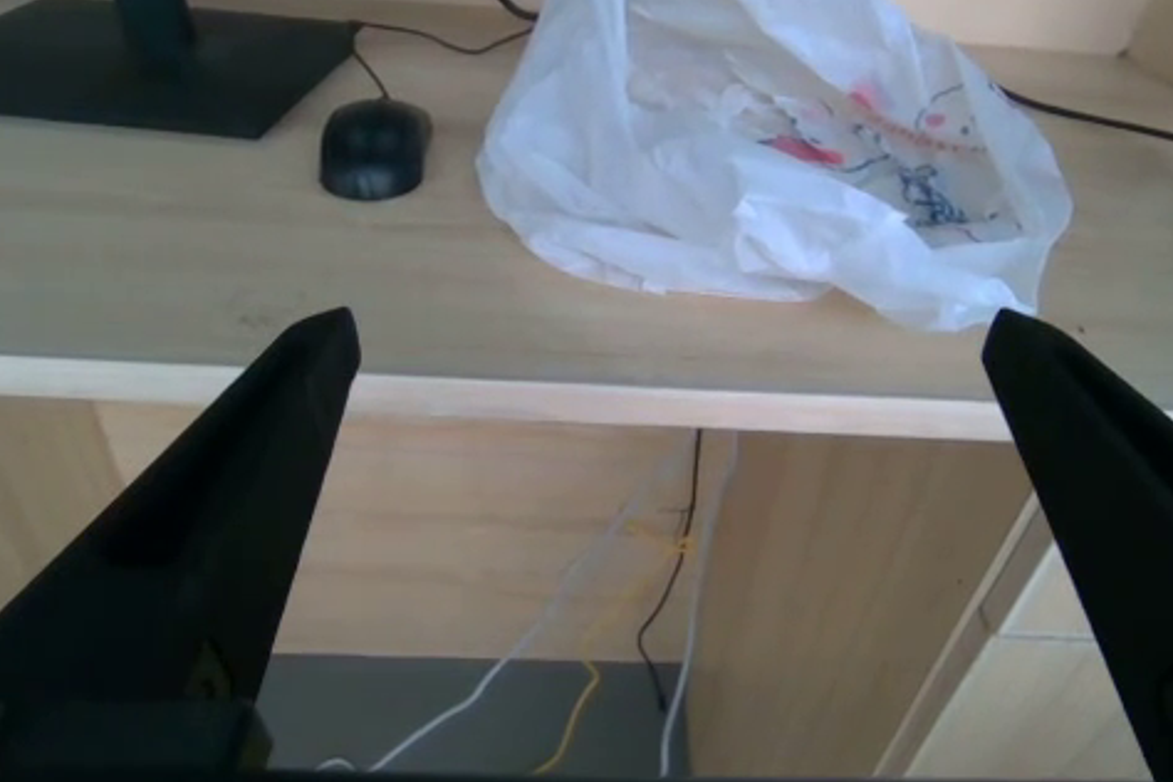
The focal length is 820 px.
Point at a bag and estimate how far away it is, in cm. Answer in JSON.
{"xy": [726, 176], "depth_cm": 29.1}
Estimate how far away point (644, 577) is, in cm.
105.7
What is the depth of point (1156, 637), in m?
0.088
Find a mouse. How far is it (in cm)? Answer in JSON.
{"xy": [379, 129], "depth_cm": 40.4}
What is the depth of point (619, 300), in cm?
33.9
